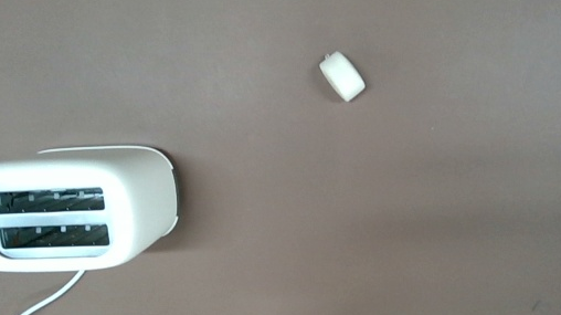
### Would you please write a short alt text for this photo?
A white two-slot toaster and a small white object on a plain brown surface, seen from above.

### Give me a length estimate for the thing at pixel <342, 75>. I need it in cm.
6.7 centimeters

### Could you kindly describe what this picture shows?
It shows a white toaster with a white cord, partly cut off at the left, and a small, rounded white object lying on a brown surface.

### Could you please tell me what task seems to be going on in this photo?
No action is clearly under way, as the items are just resting on the surface and nothing is being held.

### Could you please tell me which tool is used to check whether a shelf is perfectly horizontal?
A spirit level

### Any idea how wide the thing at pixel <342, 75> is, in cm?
3.8 centimeters

